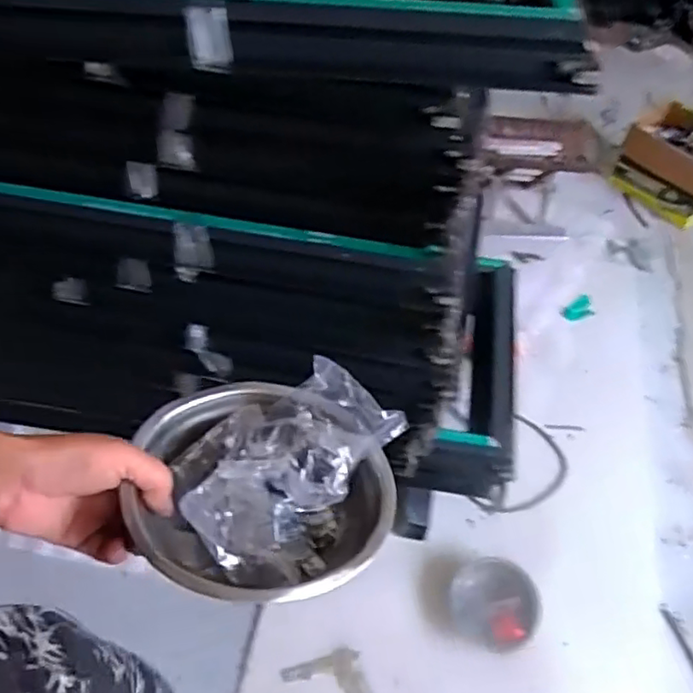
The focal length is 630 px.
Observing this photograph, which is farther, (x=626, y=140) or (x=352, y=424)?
(x=626, y=140)

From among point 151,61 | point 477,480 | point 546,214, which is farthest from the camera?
point 546,214

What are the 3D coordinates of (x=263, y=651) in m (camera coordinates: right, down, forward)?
(-0.170, 0.623, 1.293)

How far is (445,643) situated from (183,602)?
21.91 inches

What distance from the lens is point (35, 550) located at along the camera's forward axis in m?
1.37

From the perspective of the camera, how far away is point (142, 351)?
4.016 feet

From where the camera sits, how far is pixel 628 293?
187.7cm

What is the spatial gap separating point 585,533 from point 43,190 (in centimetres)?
132.2

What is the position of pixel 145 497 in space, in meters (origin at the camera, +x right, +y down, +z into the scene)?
(-0.133, 0.100, 0.420)

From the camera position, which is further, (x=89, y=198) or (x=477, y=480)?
(x=477, y=480)

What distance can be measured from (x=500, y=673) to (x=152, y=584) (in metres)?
0.75

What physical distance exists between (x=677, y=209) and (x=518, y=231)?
568 millimetres

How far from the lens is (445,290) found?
91.4 centimetres

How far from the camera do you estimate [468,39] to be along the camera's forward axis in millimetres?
687

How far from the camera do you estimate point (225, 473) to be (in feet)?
1.42

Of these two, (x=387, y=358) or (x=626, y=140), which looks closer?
(x=387, y=358)

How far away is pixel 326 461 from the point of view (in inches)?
17.72

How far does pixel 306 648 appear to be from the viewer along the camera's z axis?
51.18 inches

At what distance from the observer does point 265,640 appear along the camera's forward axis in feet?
4.27

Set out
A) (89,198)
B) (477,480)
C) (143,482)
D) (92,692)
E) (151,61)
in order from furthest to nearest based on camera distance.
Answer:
(477,480)
(89,198)
(151,61)
(92,692)
(143,482)

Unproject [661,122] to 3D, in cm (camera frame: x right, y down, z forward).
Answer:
(100.3, -71.2, 201.3)

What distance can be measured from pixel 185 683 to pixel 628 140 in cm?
199.5

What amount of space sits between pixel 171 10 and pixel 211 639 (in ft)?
3.77
